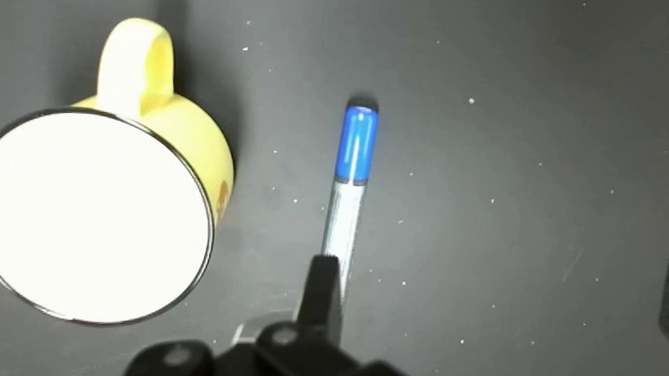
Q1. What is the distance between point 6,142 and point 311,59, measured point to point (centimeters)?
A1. About 14.3 centimeters

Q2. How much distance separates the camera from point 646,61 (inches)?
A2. About 12.3 inches

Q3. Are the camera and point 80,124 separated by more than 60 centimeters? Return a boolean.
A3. False

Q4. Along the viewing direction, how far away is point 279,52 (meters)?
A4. About 0.316 meters

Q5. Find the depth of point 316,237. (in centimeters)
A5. About 34.9 centimeters

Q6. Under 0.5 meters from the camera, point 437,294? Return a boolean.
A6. True

